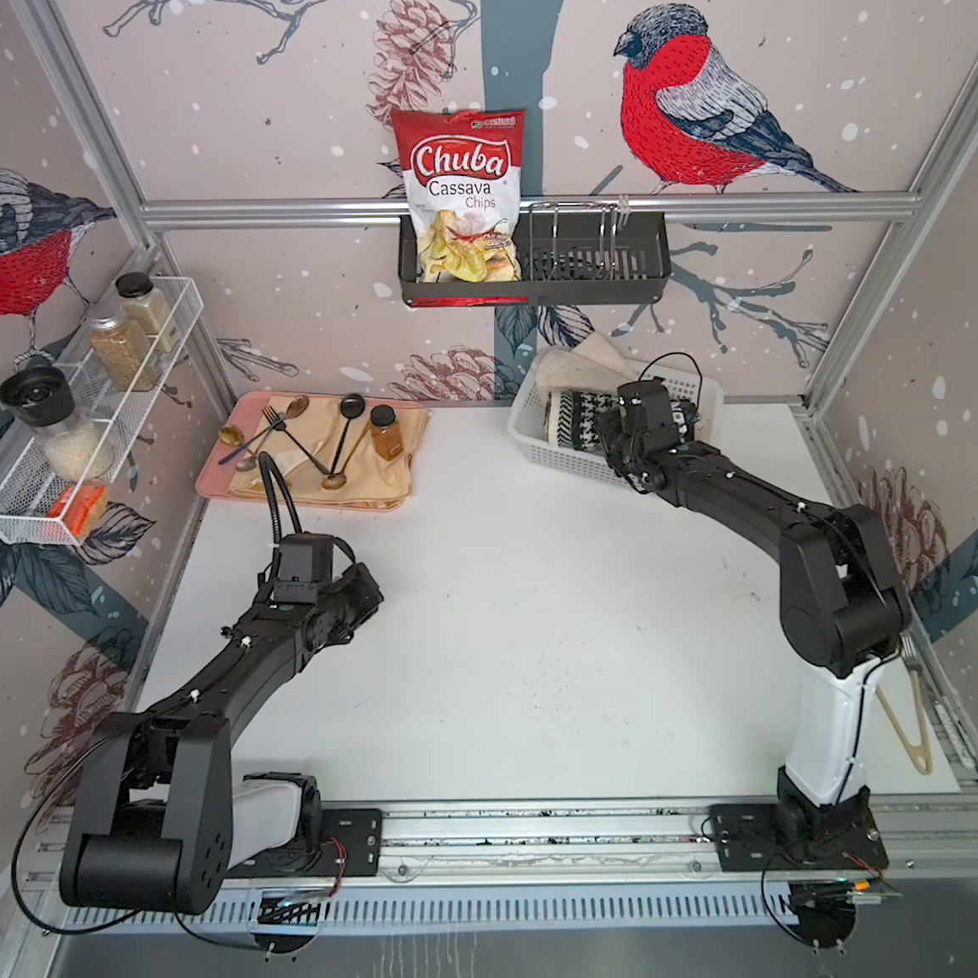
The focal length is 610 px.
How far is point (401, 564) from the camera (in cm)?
104.5
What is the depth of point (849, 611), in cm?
53.7
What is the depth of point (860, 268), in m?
1.075
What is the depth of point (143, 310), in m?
0.817
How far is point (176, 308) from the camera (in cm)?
87.3
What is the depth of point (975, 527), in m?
0.867
